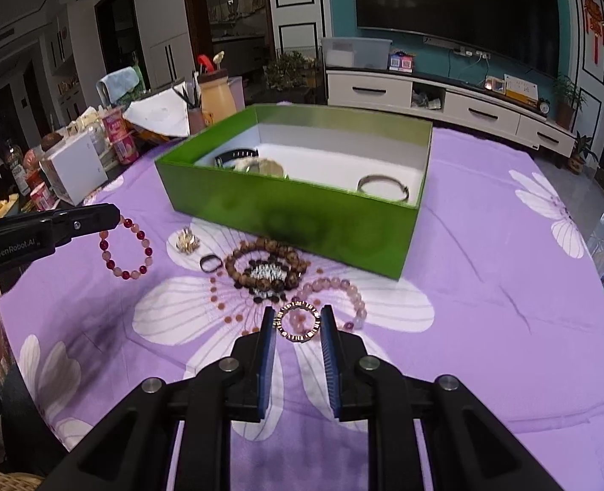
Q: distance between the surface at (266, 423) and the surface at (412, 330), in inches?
4.7 inches
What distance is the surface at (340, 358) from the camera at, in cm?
8.3 centimetres
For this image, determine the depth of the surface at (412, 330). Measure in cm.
17.1 centimetres
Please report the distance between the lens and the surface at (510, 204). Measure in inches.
10.6 inches
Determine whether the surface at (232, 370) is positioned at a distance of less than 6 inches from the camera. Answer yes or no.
yes
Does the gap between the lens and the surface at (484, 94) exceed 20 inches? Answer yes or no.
yes
